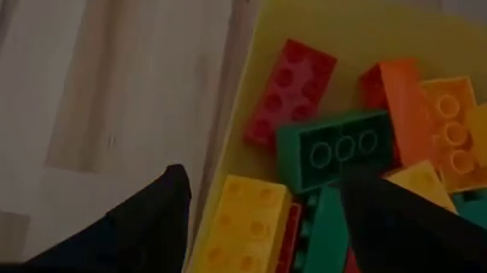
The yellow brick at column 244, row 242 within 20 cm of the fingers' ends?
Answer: Yes
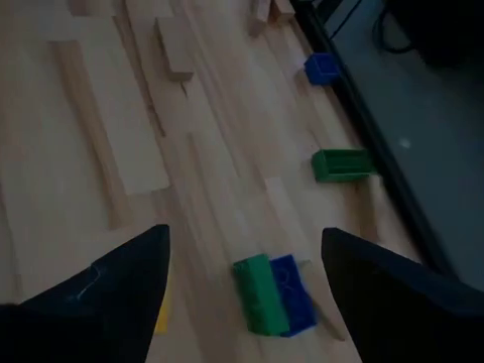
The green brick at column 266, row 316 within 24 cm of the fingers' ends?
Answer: Yes
